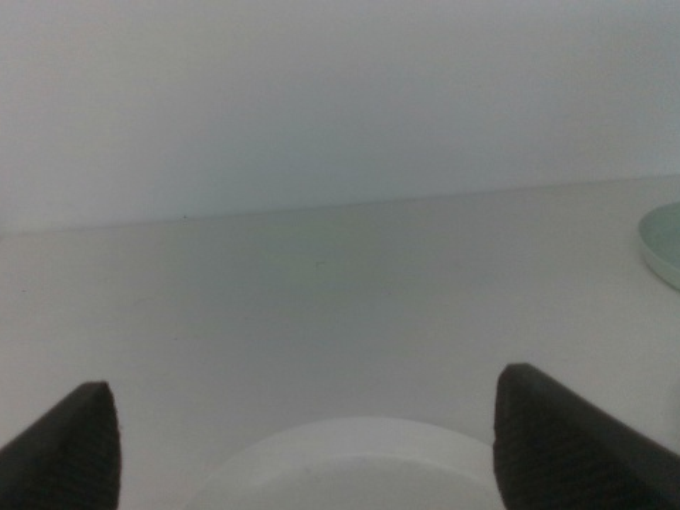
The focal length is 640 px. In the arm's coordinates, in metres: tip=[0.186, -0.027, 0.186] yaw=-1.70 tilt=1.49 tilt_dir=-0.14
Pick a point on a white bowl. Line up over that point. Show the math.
White bowl: pixel (347, 468)
Spot straight below the gripper: below the image
Error right in the image ~ 0.028 m
Error up in the image ~ 0.166 m
Image right, in the arm's axes = (cos(yaw), sin(yaw)) = (cos(-1.70), sin(-1.70)) = (-0.129, -0.992)
Image up, in the arm's axes = (-sin(yaw), cos(yaw)) = (0.992, -0.129)
Move = error right * image right + error up * image up = 0.028 * (-0.129, -0.992) + 0.166 * (0.992, -0.129) = (0.161, -0.049) m
New position = tip + move = (0.186, -0.027) + (0.161, -0.049) = (0.347, -0.076) m
Distance to move = sqrt(0.161**2 + (-0.049)**2) = 0.168 m
Lined up to begin with (within 0.02 m)? 0.168 >= 0.02, so no
